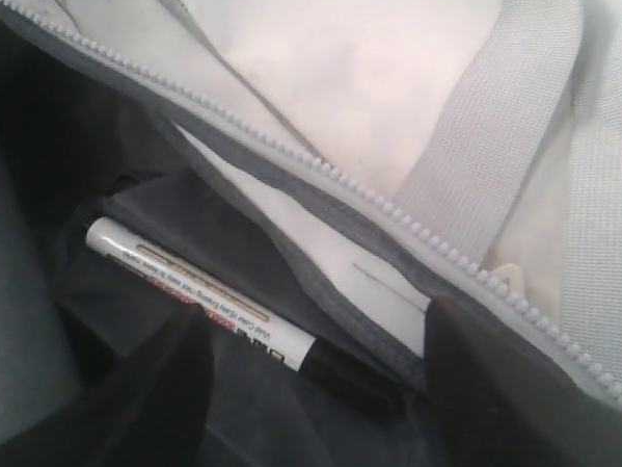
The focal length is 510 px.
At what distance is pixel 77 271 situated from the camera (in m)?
0.196

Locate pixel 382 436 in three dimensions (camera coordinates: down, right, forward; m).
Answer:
(0.068, 0.024, 0.175)

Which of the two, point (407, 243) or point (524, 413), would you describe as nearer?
point (524, 413)

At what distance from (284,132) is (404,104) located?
5.2 centimetres

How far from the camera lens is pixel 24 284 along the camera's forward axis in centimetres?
18.2

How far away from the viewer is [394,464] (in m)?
0.172

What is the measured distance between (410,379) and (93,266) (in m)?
0.124

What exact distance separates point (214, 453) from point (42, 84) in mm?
192

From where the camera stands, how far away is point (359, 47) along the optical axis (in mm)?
223

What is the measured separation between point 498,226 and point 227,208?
0.104 meters

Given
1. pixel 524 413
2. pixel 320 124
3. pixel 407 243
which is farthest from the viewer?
pixel 320 124

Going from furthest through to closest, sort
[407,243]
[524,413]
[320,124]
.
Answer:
[320,124] > [407,243] > [524,413]

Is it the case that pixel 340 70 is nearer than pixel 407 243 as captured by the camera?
No

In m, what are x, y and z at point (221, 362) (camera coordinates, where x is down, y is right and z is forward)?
(0.045, -0.031, 0.181)

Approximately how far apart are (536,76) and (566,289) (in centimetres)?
8.1

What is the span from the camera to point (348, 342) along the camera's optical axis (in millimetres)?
185

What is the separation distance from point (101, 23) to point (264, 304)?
0.495 ft

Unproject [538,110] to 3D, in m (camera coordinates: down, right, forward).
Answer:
(-0.046, 0.085, 0.193)

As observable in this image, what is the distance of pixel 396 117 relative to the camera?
0.706ft

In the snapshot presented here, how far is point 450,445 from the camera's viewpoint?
0.326 ft

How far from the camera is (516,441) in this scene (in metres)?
0.068

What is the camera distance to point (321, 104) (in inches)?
8.64
